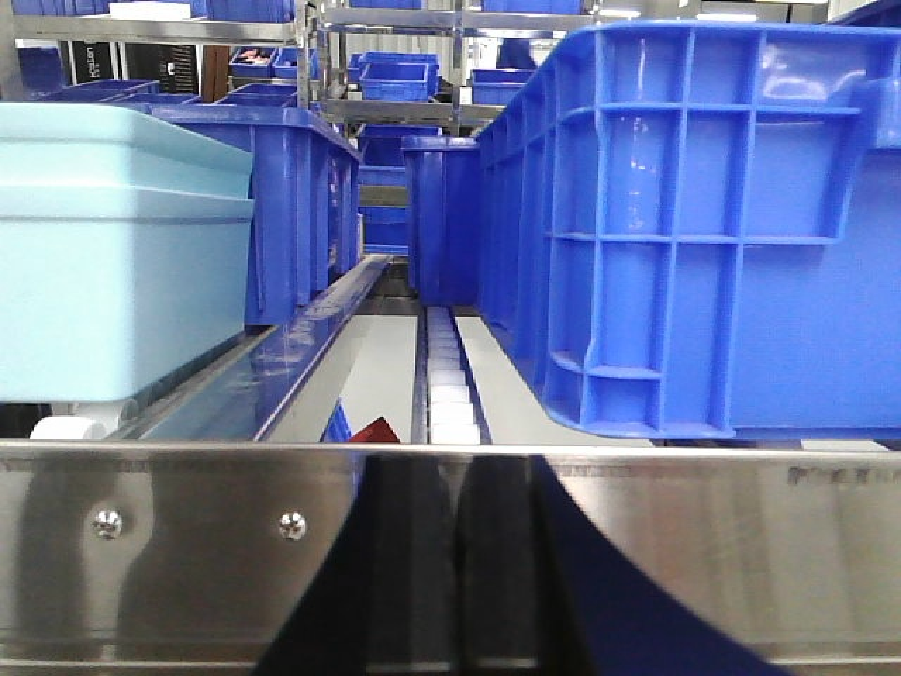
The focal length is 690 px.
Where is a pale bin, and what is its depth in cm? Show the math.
Position in the image: (114, 254)
Endpoints: (126, 110), (126, 397)
Span in the image = 397 − 110 = 287 px
Physical span ≈ 12.3 cm
Depth = focal length × physical span ÷ span in the image = 690 × 12.3 ÷ 287 = 29.6 cm
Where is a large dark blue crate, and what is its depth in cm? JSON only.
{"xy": [704, 227], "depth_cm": 28.0}
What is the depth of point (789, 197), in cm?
28.0
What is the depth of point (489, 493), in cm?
9.6
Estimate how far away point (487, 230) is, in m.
0.61
